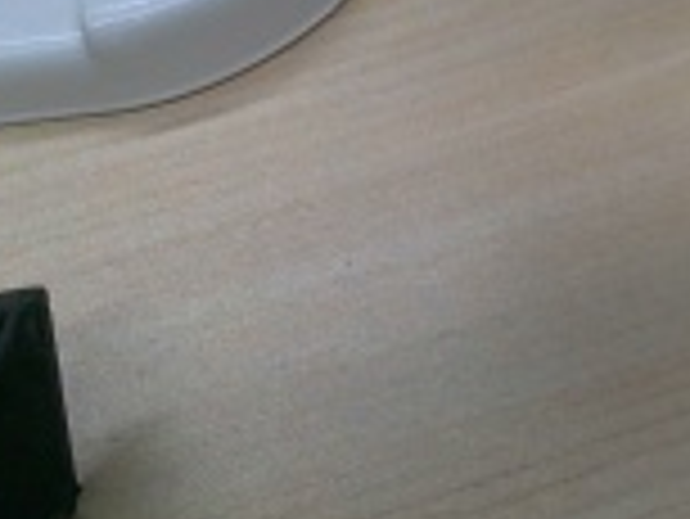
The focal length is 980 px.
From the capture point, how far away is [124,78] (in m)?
0.12

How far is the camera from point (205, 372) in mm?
108

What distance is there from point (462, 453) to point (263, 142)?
0.04 metres

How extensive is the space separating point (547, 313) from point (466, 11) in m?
0.04

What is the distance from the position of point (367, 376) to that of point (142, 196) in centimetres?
3.5

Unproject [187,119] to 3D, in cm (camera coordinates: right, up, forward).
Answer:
(-1.9, 1.7, 12.3)

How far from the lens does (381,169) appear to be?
0.383 ft

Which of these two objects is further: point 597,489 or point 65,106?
point 65,106

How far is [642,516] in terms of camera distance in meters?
0.10

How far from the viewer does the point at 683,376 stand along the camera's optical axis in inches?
4.00

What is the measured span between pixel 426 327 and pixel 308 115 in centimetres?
3.2

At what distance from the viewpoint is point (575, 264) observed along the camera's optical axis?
10.9 centimetres

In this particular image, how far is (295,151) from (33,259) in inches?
1.27

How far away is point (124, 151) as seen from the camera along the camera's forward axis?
0.12 metres

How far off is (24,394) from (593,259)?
0.06m

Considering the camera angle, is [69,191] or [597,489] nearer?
[597,489]

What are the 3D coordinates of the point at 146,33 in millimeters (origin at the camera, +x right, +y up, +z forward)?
(-23, 26, 117)

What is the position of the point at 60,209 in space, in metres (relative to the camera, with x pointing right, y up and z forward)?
(-0.033, 0.006, 0.119)

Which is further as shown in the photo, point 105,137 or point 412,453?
point 105,137

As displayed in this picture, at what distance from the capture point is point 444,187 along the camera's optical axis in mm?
115

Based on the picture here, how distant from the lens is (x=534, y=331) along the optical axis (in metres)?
0.11
